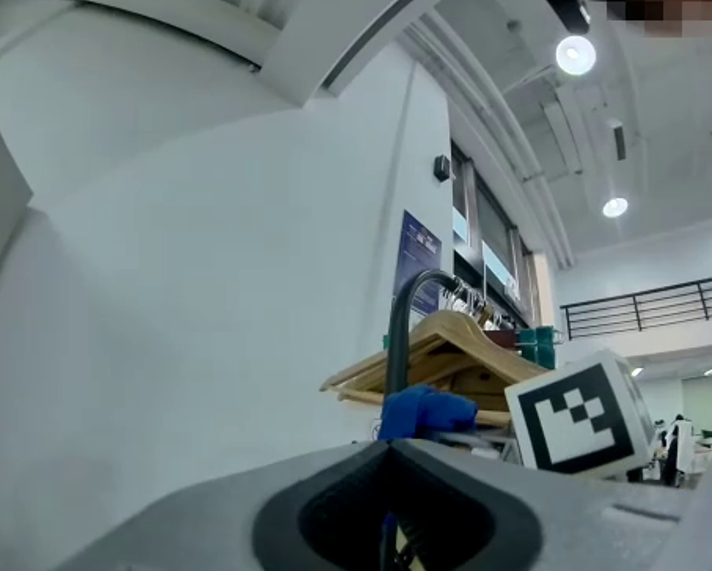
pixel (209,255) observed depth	0.58 m
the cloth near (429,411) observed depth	0.16 m
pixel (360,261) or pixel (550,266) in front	pixel (360,261)
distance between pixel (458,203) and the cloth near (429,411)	2.90 m
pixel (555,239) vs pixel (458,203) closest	pixel (458,203)
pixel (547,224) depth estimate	3.85 m
